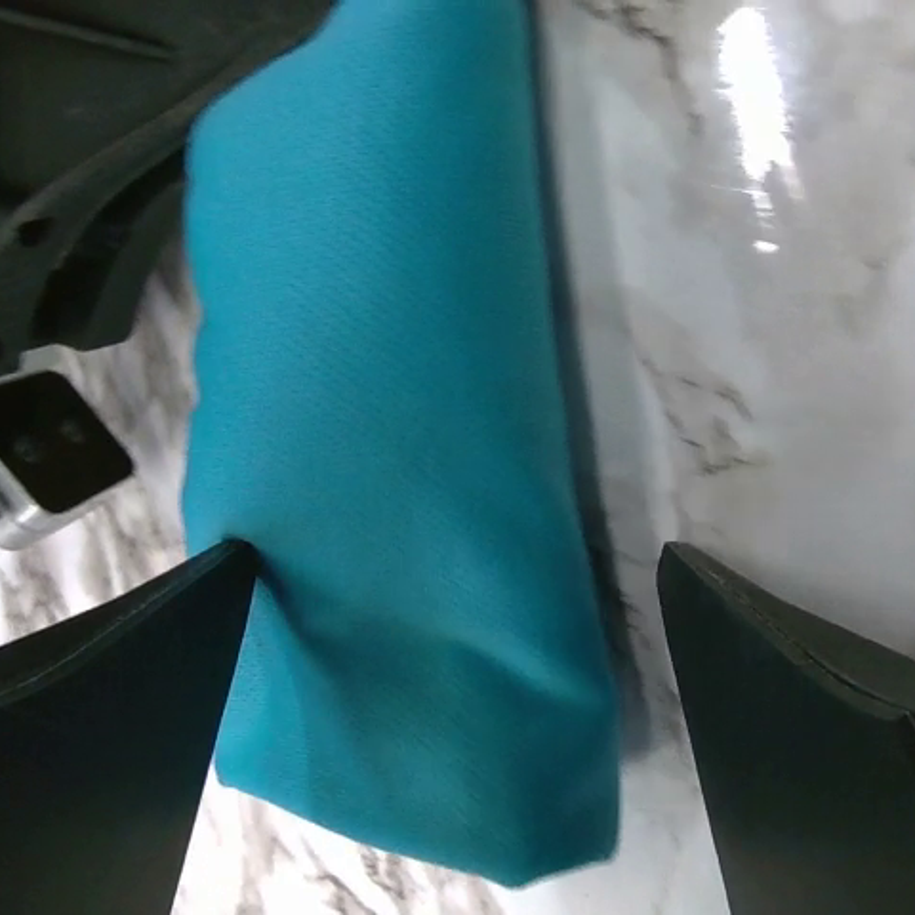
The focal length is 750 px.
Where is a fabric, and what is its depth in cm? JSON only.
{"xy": [426, 706], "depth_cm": 13.8}
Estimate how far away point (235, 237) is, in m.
0.136
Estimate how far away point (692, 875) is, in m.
0.165
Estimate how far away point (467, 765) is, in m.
0.137
